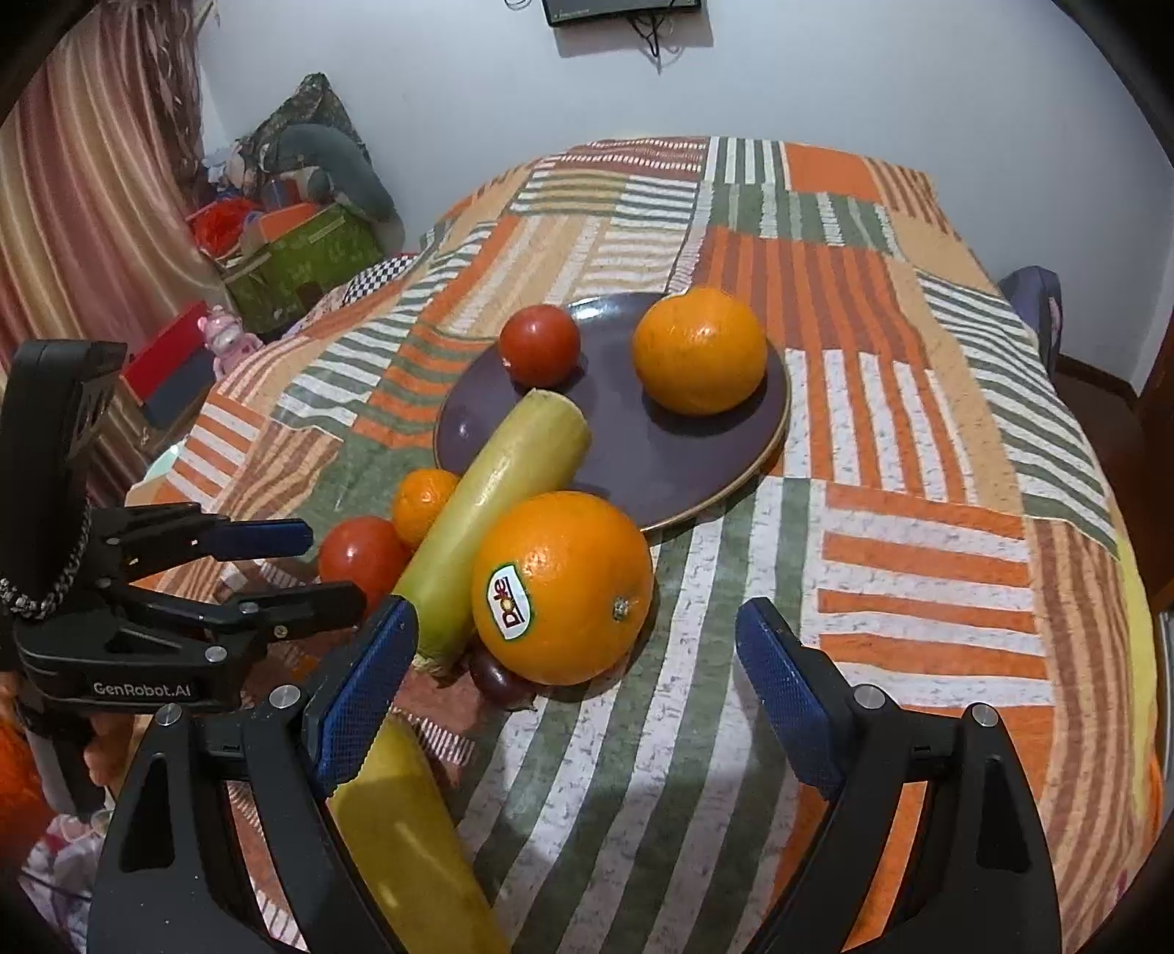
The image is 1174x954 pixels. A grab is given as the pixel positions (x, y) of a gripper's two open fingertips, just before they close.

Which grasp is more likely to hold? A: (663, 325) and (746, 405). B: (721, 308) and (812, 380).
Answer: A

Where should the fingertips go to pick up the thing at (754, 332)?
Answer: [[629, 397], [771, 338]]

